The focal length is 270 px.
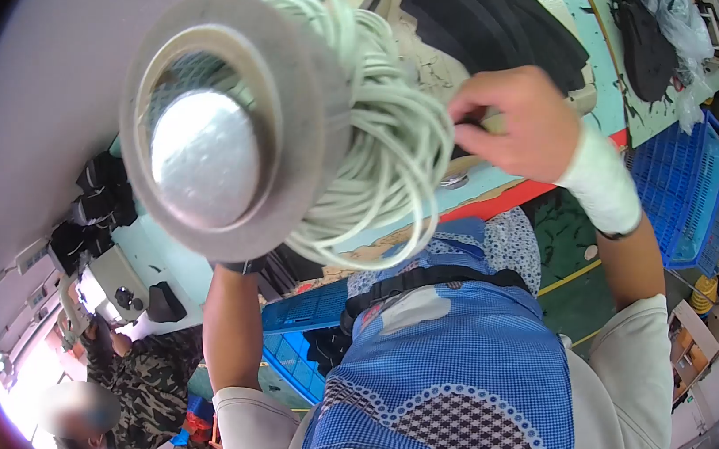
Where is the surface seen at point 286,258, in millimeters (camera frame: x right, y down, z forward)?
(-136, 63, 488)

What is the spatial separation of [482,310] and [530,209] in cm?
121.1

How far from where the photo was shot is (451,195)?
41.6cm

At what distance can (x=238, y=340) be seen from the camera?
244 millimetres

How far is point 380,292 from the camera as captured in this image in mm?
346

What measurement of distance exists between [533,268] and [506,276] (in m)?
0.064

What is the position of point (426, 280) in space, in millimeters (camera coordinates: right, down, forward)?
(79, 68, 316)

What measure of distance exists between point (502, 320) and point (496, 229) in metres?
0.168

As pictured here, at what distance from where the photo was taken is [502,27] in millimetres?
165

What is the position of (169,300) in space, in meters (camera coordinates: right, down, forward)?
(-0.541, 0.220, 0.608)

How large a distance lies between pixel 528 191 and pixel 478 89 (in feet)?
1.144

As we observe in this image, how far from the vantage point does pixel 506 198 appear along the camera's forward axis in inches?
16.26

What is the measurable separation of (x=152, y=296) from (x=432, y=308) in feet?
2.482

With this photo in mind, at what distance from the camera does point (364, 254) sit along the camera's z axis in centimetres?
47.8

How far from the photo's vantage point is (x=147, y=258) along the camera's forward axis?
0.589 meters

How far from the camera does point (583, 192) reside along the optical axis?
0.140 m

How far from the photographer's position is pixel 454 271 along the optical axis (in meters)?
0.312
